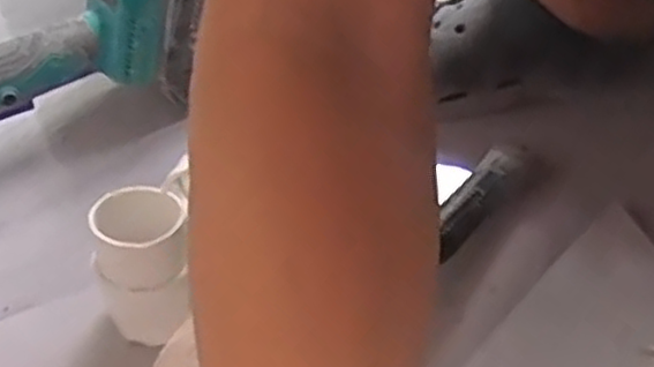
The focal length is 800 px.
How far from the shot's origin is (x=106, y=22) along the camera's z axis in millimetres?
536

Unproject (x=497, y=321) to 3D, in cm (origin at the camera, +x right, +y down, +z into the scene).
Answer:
(9.3, 7.5, 44.8)

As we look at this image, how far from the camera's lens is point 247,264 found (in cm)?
25.2

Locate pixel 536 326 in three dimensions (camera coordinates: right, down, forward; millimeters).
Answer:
(114, 77, 446)

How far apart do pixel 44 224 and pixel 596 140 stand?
0.391 meters

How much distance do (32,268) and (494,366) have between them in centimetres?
28.5

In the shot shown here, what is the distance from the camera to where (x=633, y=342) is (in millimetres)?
433

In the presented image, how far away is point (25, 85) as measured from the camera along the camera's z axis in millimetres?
525

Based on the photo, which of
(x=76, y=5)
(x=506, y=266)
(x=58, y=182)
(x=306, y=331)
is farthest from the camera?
(x=76, y=5)

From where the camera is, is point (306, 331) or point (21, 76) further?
point (21, 76)

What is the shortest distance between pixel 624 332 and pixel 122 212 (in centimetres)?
27.5

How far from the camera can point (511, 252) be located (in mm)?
496

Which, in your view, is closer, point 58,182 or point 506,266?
point 506,266

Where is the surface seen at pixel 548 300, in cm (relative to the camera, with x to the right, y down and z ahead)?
(12.3, 6.5, 45.7)

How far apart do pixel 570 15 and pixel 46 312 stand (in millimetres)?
381

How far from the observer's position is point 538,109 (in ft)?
1.895

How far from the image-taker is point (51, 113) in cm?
59.8

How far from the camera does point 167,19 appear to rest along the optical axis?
54.2 cm

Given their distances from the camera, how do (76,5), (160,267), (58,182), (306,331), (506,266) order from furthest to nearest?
(76,5), (58,182), (506,266), (160,267), (306,331)

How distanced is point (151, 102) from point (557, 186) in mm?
306

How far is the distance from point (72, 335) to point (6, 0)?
0.437 metres

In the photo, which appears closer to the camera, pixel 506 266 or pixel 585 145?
pixel 506 266

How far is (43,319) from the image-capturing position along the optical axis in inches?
18.51
